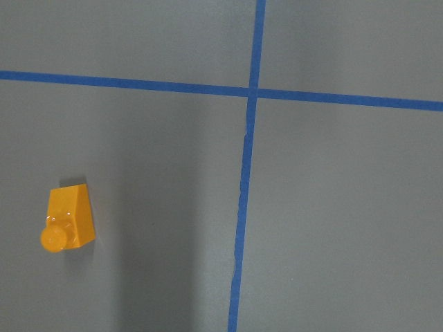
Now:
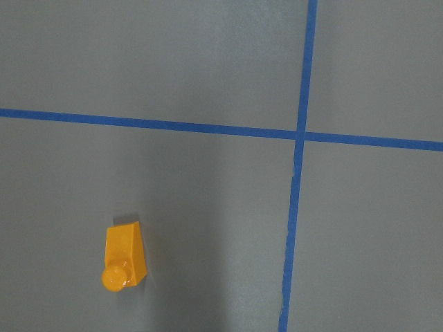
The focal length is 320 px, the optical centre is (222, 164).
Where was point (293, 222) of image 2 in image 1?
[245, 182]
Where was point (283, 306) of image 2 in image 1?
[236, 269]
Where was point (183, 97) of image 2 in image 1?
[131, 52]
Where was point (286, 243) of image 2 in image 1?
[239, 205]
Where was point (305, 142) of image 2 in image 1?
[258, 99]
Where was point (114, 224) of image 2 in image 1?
[60, 186]
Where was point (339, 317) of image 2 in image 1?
[293, 279]
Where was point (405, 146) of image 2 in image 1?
[360, 103]
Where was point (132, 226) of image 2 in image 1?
[76, 188]
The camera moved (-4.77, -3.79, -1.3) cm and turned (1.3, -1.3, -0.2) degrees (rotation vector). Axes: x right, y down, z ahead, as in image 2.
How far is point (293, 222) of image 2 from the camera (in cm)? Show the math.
Match in image 1: (245, 182)
Lens distortion: small
Corrected for the turn = (245, 182) rotated by (-1.3, 1.3, 0.2) degrees = (252, 189)
Parallax in x = 252 - 293 = -41 px
Pixels from centre = 252 - 222 = 30 px
Depth = (focal length · move right - pixels from centre · move ahead) / parallax = (320 · (-4.77) - 30 · (-1.3)) / (-41) = (-1526.4 - (-39)) / (-41) = -1487.4 / (-41) = 36.3 cm
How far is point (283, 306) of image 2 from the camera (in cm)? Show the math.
Match in image 1: (236, 269)
Lens distortion: small
Corrected for the turn = (236, 269) rotated by (-1.3, 1.3, 0.2) degrees = (243, 277)
Parallax in x = 243 - 283 = -40 px
Pixels from centre = 243 - 222 = 21 px
Depth = (focal length · move right - pixels from centre · move ahead) / parallax = (320 · (-4.77) - 21 · (-1.3)) / (-40) = (-1526.4 - (-27.3)) / (-40) = -1499.1 / (-40) = 37.5 cm
